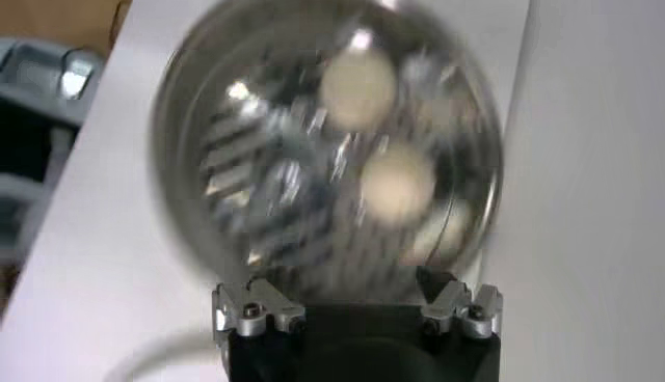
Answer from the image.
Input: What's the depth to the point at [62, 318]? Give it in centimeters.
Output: roughly 41.1 centimeters
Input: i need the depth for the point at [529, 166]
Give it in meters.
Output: roughly 0.506 meters
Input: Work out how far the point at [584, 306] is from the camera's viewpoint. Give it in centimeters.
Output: roughly 36.8 centimeters
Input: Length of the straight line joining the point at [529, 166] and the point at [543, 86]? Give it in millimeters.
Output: roughly 130 millimeters
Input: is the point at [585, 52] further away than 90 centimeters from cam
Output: nope
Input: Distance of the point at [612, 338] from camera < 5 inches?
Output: nope
